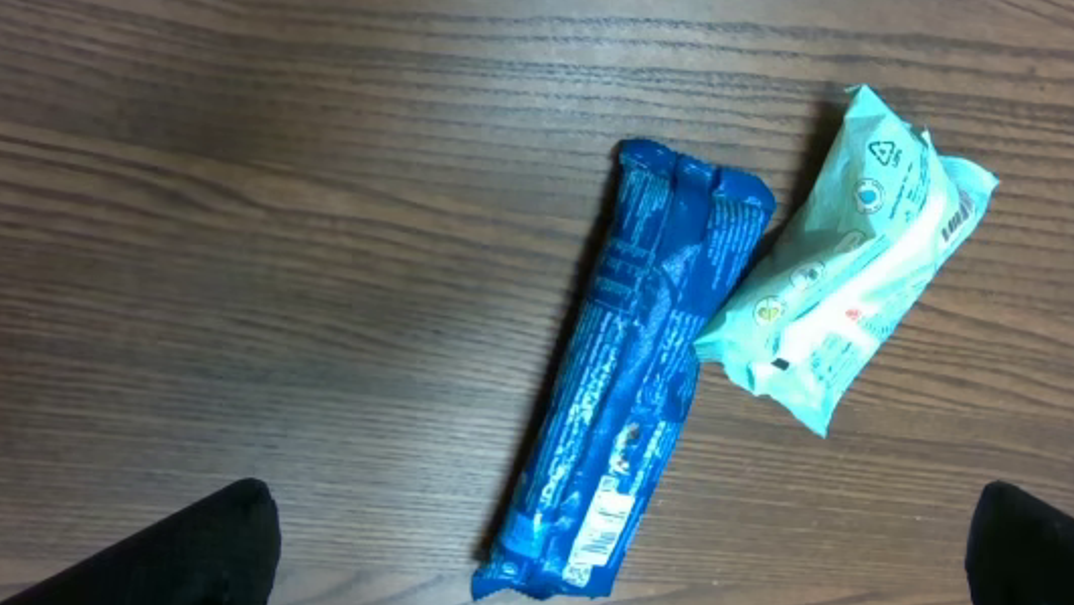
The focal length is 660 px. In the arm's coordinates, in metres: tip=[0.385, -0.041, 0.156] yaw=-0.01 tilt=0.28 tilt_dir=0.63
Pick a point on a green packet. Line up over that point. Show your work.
Green packet: at (801, 326)
Going straight down, the gripper lands at: (513, 254)
Gap right in the image ≈ 0.103 m
Gap up in the image ≈ -0.025 m
Image right, in the arm's axes = (cos(yaw), sin(yaw)) = (cos(-0.01), sin(-0.01)) = (1.000, -0.010)
Image up, in the arm's axes = (-sin(yaw), cos(yaw)) = (0.010, 1.000)
Move = gap right × image right + gap up × image up = 0.103 × (1.000, -0.010) + (-0.025) × (0.010, 1.000) = (0.103, -0.026) m
Goal = tip + move = (0.385, -0.041) + (0.103, -0.026) = (0.488, -0.067) m
Length of the move = √(0.103² + (-0.026)²) = 0.106 m
Already lined up (within 0.02 m)? 0.106 ≥ 0.02, so no
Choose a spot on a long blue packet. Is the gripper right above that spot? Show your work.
Long blue packet: at (694, 207)
Going straight down, the gripper lands at: (513, 254)
Gap right in the image ≈ 0.063 m
Gap up in the image ≈ 0.020 m
Image right, in the arm's axes = (cos(yaw), sin(yaw)) = (cos(-0.01), sin(-0.01)) = (1.000, -0.010)
Image up, in the arm's axes = (-sin(yaw), cos(yaw)) = (0.010, 1.000)
Move = gap right × image right + gap up × image up = 0.063 × (1.000, -0.010) + 0.020 × (0.010, 1.000) = (0.063, 0.019) m
Goal = tip + move = (0.385, -0.041) + (0.063, 0.019) = (0.448, -0.022) m
Length of the move = √(0.063² + 0.019²) = 0.066 m
Lined up (within 0.02 m)? 0.066 ≥ 0.02, so no
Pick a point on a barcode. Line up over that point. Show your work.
Barcode: at (963, 213)
Going straight down, the gripper lands at: (513, 254)
Gap right in the image ≈ 0.168 m
Gap up in the image ≈ 0.016 m
Image right, in the arm's axes = (cos(yaw), sin(yaw)) = (cos(-0.01), sin(-0.01)) = (1.000, -0.010)
Image up, in the arm's axes = (-sin(yaw), cos(yaw)) = (0.010, 1.000)
Move = gap right × image right + gap up × image up = 0.168 × (1.000, -0.010) + 0.016 × (0.010, 1.000) = (0.168, 0.014) m
Goal = tip + move = (0.385, -0.041) + (0.168, 0.014) = (0.553, -0.027) m
Length of the move = √(0.168² + 0.014²) = 0.169 m
Already lined up (within 0.02 m)? 0.169 ≥ 0.02, so no
